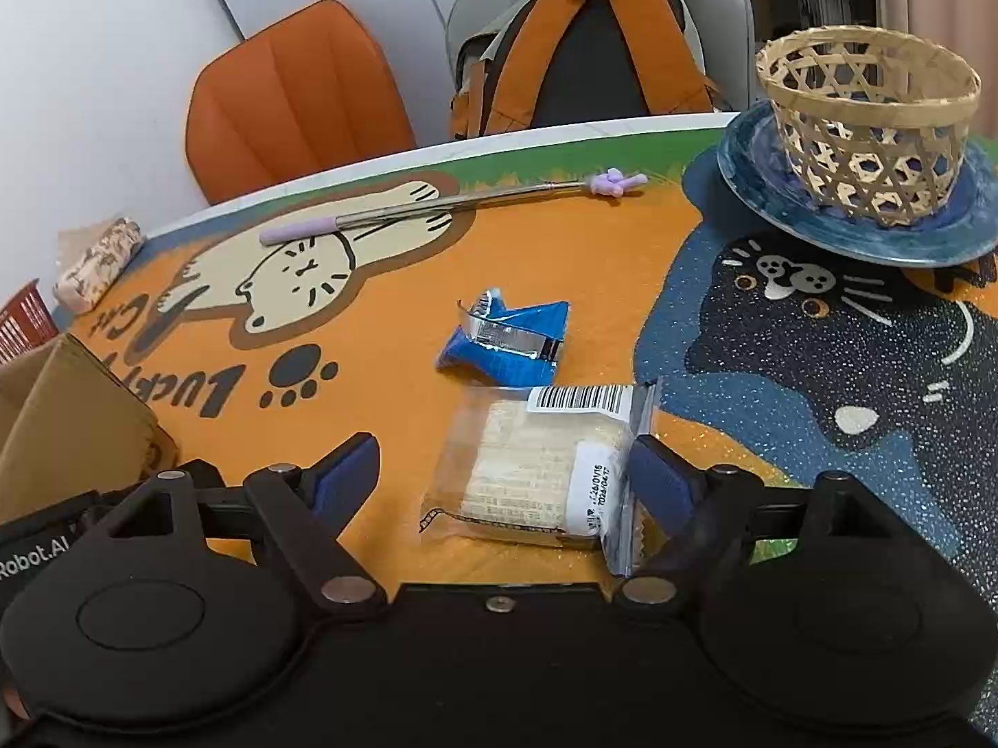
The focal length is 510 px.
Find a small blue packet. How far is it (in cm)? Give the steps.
Position in the image: (514, 347)
Opposite edges: (457, 328), (561, 349)
Size in the image = √((561 - 457)² + (349 - 328)²) = 106 px
Actual size ≈ 4.5 cm
Distance from the camera = focal length × actual size / size in the image = 510 × 4.5 / 106 = 21.7 cm
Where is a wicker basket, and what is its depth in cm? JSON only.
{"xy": [876, 109], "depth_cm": 13.9}
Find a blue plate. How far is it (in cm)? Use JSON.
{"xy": [751, 136], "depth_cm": 24.0}
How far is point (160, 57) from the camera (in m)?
0.80
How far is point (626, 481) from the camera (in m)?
0.14
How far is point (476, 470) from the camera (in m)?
0.17
